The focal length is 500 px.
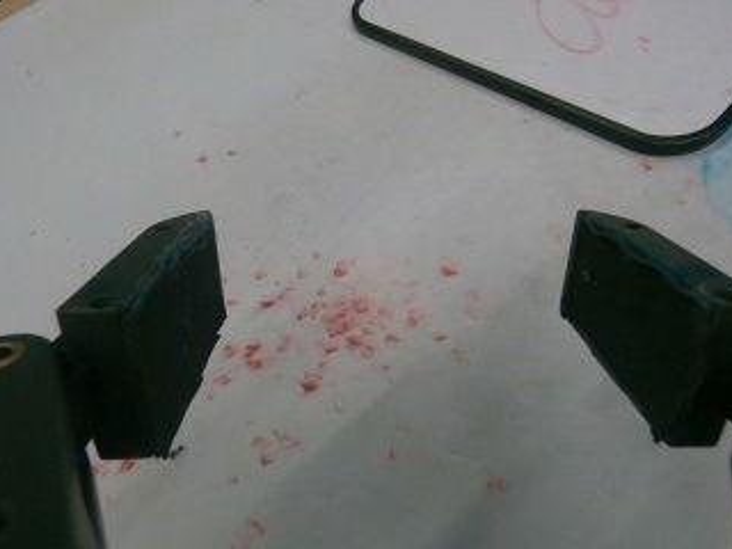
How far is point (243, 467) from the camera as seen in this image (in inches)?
4.90

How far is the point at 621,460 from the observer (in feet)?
0.354

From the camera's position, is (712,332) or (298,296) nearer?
(712,332)

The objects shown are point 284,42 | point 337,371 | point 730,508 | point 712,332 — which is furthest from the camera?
point 284,42

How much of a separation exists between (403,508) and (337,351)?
0.044 m

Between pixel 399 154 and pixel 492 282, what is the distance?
0.199 feet

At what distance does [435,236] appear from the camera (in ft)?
0.493

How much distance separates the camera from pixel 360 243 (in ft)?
0.508

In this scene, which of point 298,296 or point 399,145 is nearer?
point 298,296

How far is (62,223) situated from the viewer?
19.0 cm

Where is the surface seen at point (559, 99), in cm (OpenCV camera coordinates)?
(6.5, -5.9, 16.5)

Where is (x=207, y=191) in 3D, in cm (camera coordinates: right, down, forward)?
(-5.9, -3.1, 18.3)

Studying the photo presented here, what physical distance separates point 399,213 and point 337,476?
80 mm

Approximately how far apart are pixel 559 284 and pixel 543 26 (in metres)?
0.112

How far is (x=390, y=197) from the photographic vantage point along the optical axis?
6.38 inches

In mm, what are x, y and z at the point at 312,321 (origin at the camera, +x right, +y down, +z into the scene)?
(-15, 13, 143)

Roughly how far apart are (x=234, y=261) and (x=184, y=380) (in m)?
0.077

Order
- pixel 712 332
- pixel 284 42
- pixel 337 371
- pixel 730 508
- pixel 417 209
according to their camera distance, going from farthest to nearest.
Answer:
pixel 284 42 > pixel 417 209 > pixel 337 371 > pixel 730 508 > pixel 712 332

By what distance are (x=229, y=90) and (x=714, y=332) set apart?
201mm

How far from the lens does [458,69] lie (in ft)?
0.609

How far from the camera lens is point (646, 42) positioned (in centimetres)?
17.0

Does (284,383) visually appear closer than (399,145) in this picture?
Yes

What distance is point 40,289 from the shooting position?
0.567 feet
